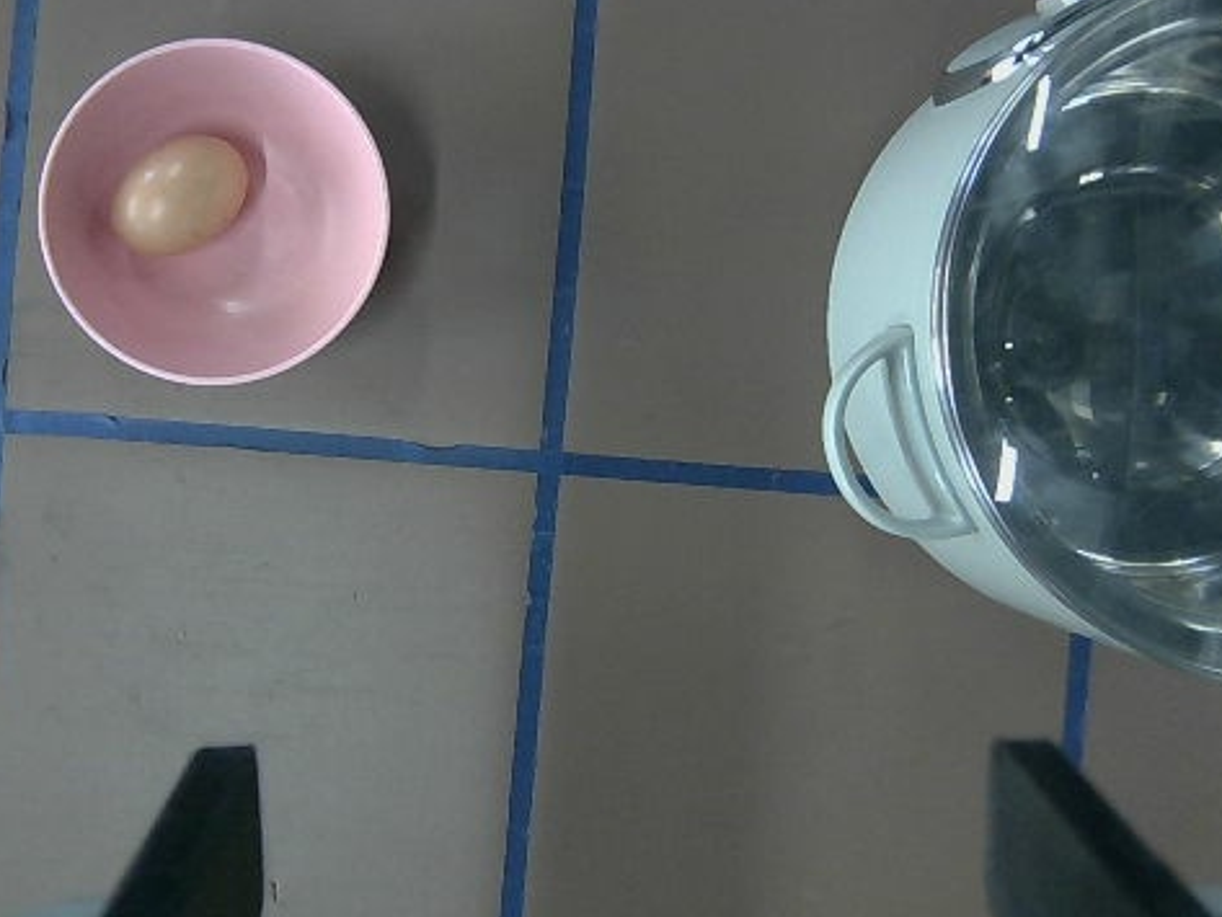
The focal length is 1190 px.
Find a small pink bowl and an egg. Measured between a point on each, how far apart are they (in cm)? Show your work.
Small pink bowl: at (233, 311), depth ≈ 50.7 cm
Egg: at (182, 195), depth ≈ 49.1 cm
Offset in the image plane ≈ 5.0 cm
Depth offset = 50.7 - 49.1 = 1.6 cm
Straight-line distance = √(offset in the image plane² + depth offset²) = √(5.0² + 1.6²) = 5.2 cm
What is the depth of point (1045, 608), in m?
0.42
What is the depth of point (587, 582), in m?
0.52
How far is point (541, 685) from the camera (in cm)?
52.0
